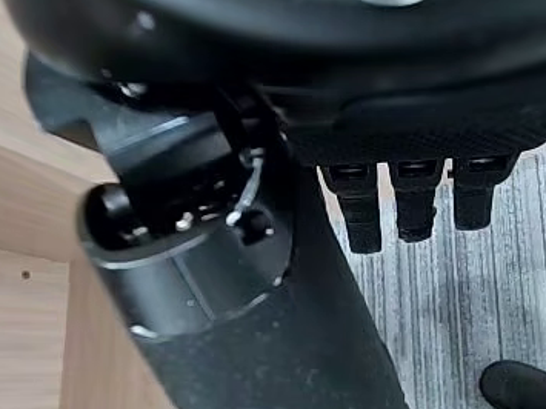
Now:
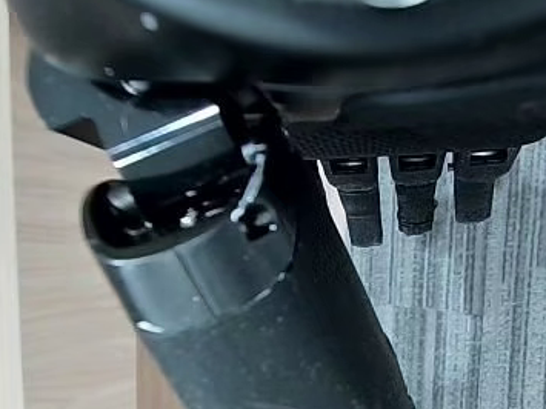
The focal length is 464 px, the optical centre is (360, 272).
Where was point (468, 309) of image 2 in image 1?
out of view
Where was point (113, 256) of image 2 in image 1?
on the gripper
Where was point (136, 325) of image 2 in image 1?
on the gripper
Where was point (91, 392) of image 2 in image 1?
out of view
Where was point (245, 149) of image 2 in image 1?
on the gripper
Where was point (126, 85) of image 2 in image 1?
on the gripper
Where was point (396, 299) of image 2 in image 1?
out of view
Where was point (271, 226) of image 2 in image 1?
on the gripper
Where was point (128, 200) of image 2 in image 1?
on the gripper
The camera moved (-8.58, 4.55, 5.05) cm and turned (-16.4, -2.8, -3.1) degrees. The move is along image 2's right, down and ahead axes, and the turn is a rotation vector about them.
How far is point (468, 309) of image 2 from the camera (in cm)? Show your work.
Same point in image 1: out of view, so can't triangulate
Depth by eye: about 61.2 cm
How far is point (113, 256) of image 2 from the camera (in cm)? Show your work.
Same point in image 1: it moves with the camera, so can't triangulate
Depth by eye: about 5.8 cm
